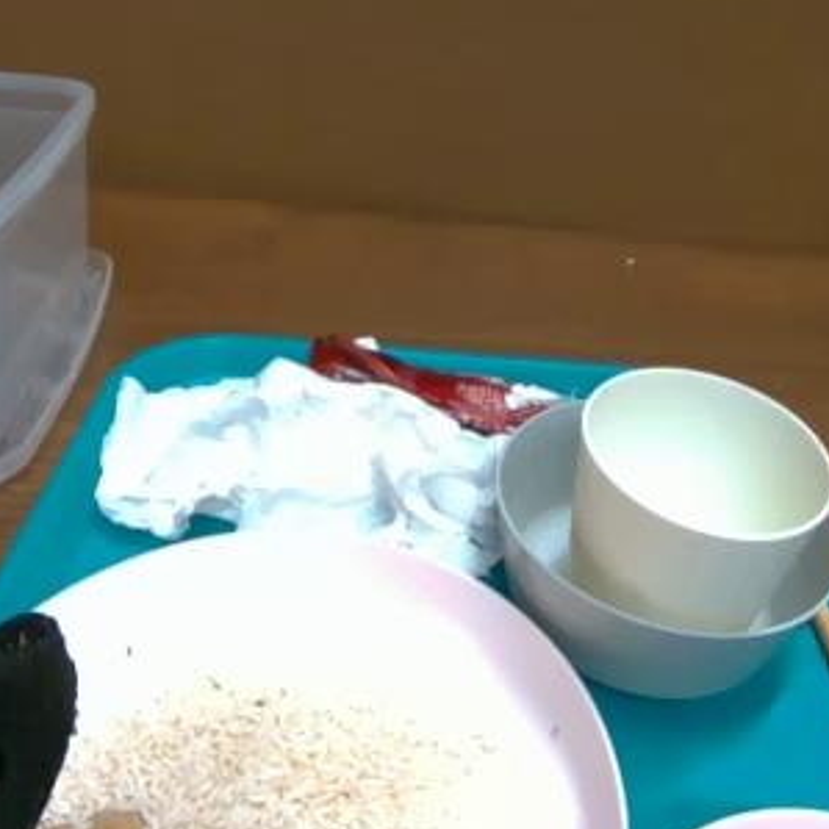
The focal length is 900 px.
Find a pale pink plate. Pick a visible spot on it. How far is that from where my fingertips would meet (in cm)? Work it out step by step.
Where the fingertips would meet: pixel (497, 665), depth ≈ 9.5 cm
Pale pink plate: pixel (286, 608), depth ≈ 29.2 cm
Ahead = object depth - fingertip depth = 29.2 - 9.5 = 19.7 cm
Right of the fingertips ≈ -7.0 cm
Down from the fingertips ≈ 5.1 cm
Distance = sqrt(ahead^2 + right^2 + down^2) = sqrt(19.7^2 + (-7.0)^2 + 5.1^2) = 21.5 cm
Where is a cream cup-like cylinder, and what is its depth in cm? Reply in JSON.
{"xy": [705, 497], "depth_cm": 30.1}
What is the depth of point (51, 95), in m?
0.416
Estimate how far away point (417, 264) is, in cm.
55.3
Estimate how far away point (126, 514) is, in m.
0.321
